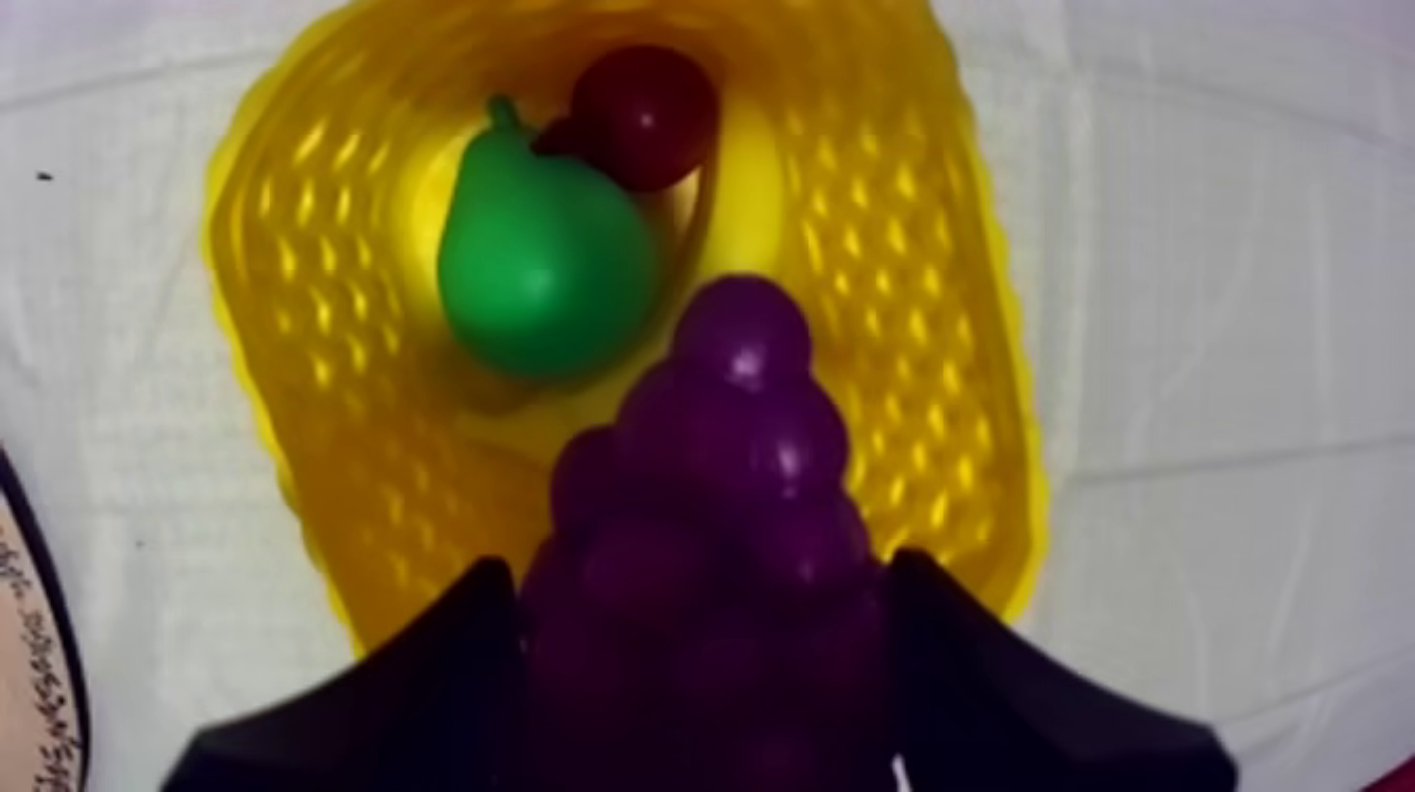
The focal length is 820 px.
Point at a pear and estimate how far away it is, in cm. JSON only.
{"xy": [540, 264], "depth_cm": 21.0}
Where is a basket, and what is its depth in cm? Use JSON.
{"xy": [961, 317], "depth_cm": 21.9}
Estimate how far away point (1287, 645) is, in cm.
37.9
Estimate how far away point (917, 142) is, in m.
0.207
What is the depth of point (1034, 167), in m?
0.296
